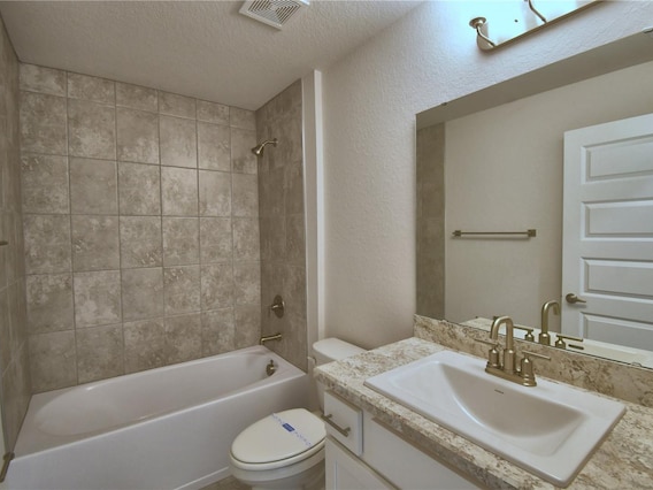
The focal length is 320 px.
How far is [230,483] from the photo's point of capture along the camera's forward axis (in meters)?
1.76

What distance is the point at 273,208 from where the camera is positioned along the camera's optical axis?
2.44 metres

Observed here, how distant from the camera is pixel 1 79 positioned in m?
1.42

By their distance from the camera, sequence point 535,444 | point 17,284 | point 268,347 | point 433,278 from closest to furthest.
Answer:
point 535,444
point 433,278
point 17,284
point 268,347

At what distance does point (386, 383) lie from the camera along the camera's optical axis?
929 millimetres

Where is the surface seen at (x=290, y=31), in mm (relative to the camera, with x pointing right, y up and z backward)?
(-177, 1046, -1573)

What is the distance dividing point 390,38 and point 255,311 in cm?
209

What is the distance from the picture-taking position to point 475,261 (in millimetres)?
1247

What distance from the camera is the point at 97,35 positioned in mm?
1585

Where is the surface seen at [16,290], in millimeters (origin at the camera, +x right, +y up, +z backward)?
(-1544, -227, -1607)

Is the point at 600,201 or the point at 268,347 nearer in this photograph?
the point at 600,201

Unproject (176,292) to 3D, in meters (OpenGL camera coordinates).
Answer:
(-1.07, -0.34, -2.29)

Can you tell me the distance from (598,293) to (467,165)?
607 millimetres

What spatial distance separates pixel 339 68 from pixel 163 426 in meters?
2.15

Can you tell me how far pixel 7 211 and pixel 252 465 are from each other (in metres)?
1.57

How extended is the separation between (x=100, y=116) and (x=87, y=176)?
39cm

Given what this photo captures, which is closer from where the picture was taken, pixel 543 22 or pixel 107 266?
pixel 543 22

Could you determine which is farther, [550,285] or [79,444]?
[79,444]

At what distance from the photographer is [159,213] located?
221cm

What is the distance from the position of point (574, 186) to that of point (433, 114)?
611 mm

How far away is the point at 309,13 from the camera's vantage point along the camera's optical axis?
4.72 ft

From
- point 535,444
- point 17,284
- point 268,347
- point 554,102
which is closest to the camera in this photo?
point 535,444

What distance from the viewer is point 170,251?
226 cm
